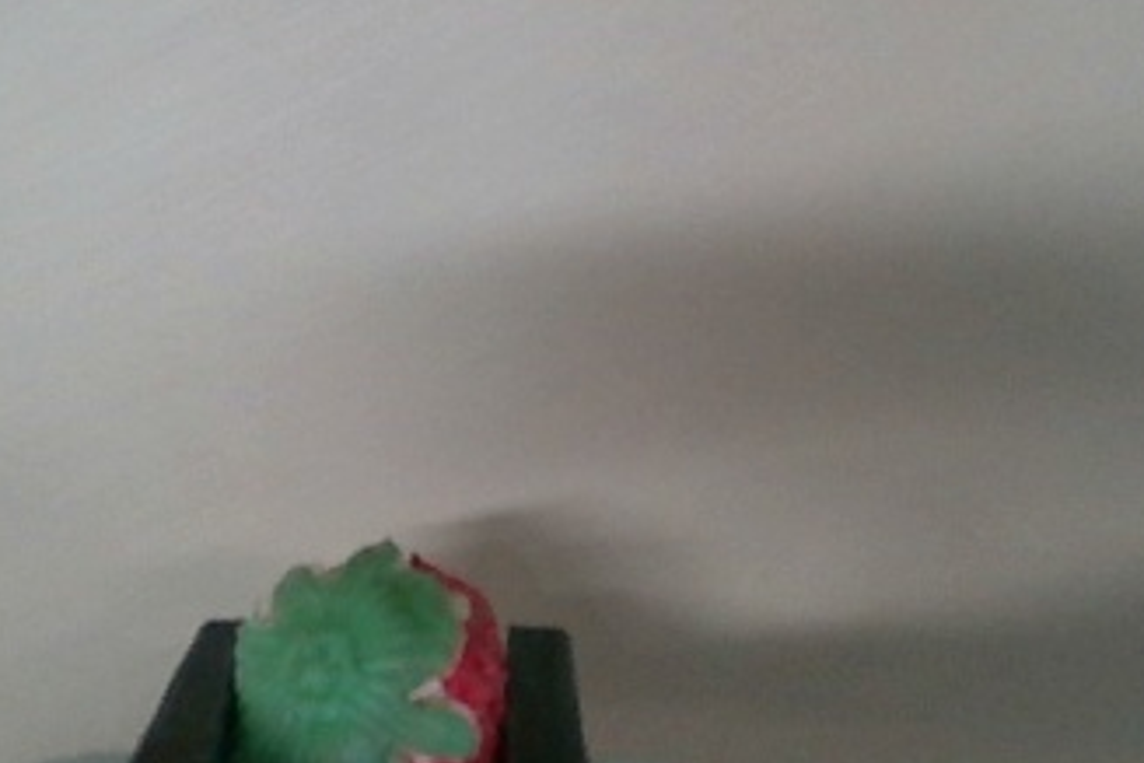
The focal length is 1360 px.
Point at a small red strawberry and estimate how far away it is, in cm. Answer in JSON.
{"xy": [390, 729], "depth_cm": 13.5}
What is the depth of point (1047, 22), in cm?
16.6
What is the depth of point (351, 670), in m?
0.14
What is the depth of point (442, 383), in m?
0.18
